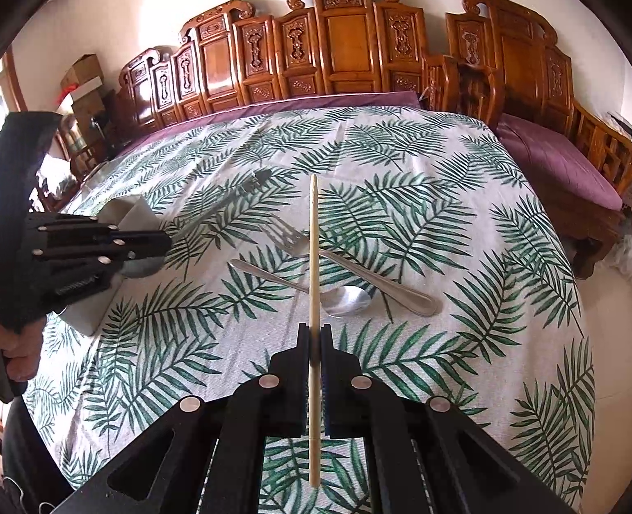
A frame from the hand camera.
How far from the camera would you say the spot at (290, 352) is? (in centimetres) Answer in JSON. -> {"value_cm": 9.7}
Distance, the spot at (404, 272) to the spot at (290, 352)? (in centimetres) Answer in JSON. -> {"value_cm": 14.1}
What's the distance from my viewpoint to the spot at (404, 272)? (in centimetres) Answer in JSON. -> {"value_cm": 20.6}
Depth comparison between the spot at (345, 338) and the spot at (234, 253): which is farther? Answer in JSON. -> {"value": "spot at (234, 253)"}
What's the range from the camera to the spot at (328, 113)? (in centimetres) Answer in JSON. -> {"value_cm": 48.1}
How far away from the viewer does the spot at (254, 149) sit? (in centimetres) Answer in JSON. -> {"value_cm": 41.5}
